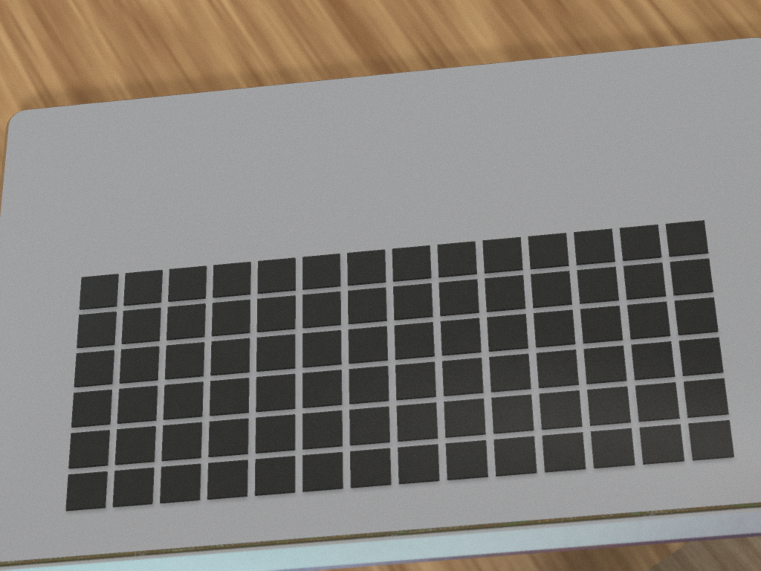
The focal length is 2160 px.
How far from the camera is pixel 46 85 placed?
0.996 m

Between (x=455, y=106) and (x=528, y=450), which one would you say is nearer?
(x=528, y=450)

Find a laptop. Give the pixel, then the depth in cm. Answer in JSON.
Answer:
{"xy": [386, 317], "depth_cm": 88.5}

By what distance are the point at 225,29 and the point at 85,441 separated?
0.227 metres

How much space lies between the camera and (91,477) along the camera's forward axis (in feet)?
2.828

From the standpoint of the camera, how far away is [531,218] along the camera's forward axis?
904 mm

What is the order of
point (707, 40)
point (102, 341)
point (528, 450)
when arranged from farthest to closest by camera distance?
point (707, 40), point (102, 341), point (528, 450)

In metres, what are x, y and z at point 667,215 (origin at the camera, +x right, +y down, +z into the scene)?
(0.119, -0.029, 0.896)

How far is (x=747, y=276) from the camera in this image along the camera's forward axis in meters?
0.875

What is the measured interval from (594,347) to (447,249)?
0.078 meters

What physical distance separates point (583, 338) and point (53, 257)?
0.231 metres

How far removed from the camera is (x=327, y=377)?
873mm

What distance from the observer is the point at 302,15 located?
99.9 centimetres

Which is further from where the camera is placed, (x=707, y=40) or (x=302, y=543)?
(x=707, y=40)

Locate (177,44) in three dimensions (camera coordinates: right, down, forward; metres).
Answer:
(-0.094, -0.111, 0.999)

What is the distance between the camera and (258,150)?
943 millimetres

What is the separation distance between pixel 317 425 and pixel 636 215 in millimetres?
161

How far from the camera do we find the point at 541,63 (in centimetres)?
94.9
